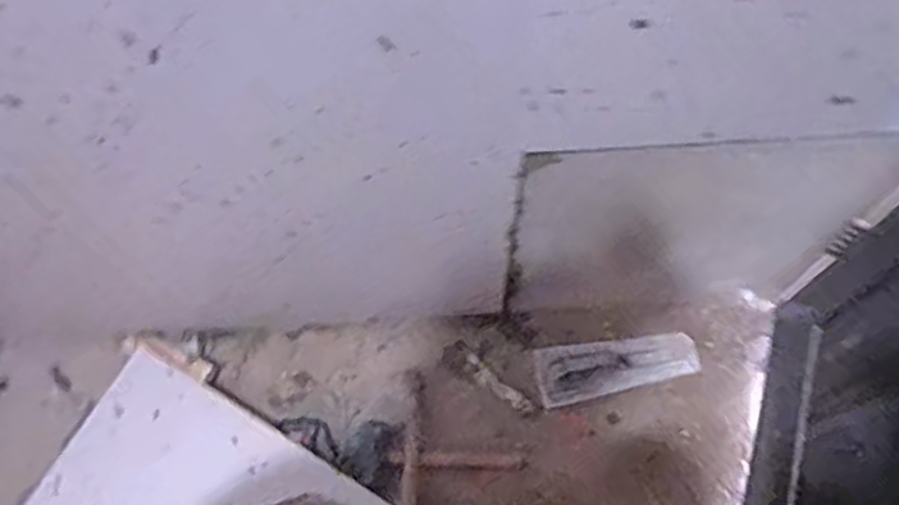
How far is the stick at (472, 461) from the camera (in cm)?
143.2
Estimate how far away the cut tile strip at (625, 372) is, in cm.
150.3
